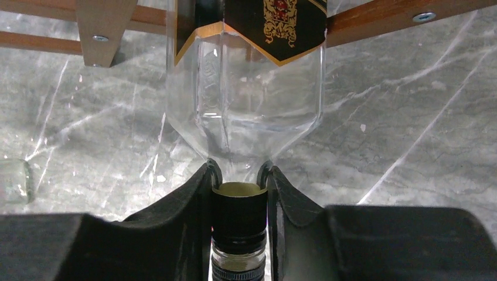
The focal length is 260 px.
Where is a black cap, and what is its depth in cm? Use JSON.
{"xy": [238, 202], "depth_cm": 11.5}
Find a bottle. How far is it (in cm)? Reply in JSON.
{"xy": [245, 44], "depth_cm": 10.0}
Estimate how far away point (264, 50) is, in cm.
10.2
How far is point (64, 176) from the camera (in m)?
0.267
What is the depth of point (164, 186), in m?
0.234
